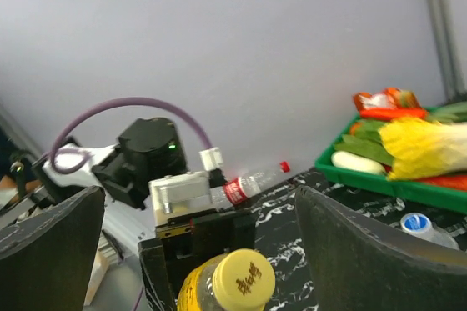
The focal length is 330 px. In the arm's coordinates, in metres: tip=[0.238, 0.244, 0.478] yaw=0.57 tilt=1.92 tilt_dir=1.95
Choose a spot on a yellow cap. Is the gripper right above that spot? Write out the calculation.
Yellow cap: pixel (243, 278)
Going straight down, the gripper lands at: (244, 261)
Offset right in the image: about -0.003 m
Offset up in the image: about -0.005 m
Image right, in the arm's axes = (cos(yaw), sin(yaw)) = (cos(0.57), sin(0.57)) = (0.842, 0.540)
Image up, in the arm's axes = (-sin(yaw), cos(yaw)) = (-0.540, 0.842)
Move = offset right * image right + offset up * image up = -0.003 * (0.842, 0.540) + (-0.005) * (-0.540, 0.842) = (0.000, -0.006) m
Goal = tip + move = (0.238, 0.244) + (0.000, -0.006) = (0.238, 0.238) m
Distance to move = sqrt(0.000^2 + (-0.006)^2) = 0.006 m
Lined up (within 0.02 m)? 0.006 < 0.02, so yes
